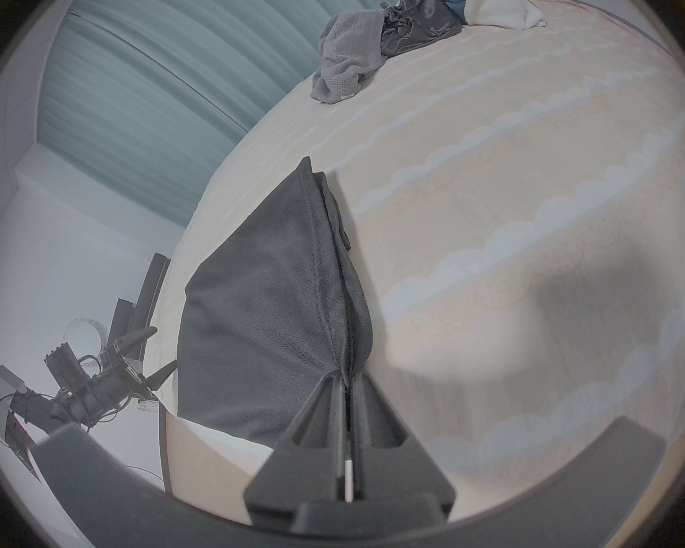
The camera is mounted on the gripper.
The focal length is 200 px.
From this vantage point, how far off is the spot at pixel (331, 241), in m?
0.124 meters

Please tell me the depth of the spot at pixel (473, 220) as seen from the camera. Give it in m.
0.088 meters

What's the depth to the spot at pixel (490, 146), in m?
0.093 meters

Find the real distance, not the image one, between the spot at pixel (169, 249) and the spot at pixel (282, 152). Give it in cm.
254.6 centimeters

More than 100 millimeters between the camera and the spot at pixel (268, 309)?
yep

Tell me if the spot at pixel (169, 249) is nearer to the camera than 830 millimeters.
nope

